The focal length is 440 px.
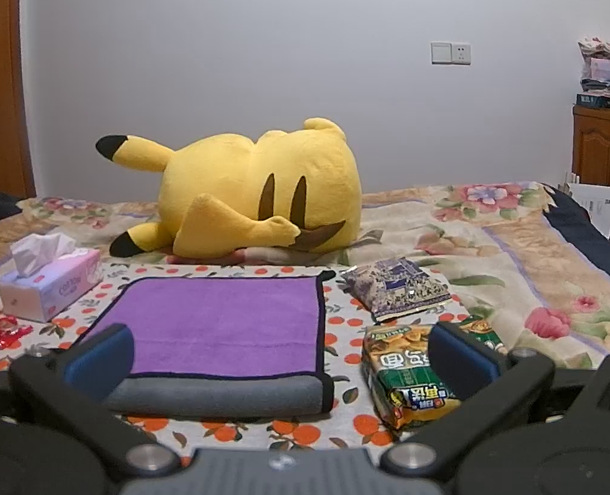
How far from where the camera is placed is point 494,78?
1680mm

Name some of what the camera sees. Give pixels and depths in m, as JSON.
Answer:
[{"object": "green snack bag", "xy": [408, 381], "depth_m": 0.367}, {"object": "towel", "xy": [215, 327], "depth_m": 0.535}]

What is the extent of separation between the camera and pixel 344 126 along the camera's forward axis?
1798 millimetres

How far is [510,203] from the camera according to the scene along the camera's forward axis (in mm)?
1010

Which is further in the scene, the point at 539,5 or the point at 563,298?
the point at 539,5

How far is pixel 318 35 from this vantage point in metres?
1.679

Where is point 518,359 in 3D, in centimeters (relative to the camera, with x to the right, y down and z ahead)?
(4.7, 2.5, 8.8)

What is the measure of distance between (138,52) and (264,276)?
152.6 cm

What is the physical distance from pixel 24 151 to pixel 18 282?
170.2 cm

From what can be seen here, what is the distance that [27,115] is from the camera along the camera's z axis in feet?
6.050

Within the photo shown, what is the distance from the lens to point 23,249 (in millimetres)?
520

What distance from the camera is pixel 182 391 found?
0.387 meters

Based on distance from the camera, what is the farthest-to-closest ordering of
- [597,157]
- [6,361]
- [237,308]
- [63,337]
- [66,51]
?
1. [66,51]
2. [597,157]
3. [237,308]
4. [63,337]
5. [6,361]

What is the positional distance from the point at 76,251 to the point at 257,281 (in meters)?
0.292

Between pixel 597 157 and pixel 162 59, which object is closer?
pixel 597 157

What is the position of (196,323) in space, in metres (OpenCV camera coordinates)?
(-0.135, 0.096, 0.544)

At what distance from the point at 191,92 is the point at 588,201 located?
5.563ft

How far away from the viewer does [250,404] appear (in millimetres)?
376
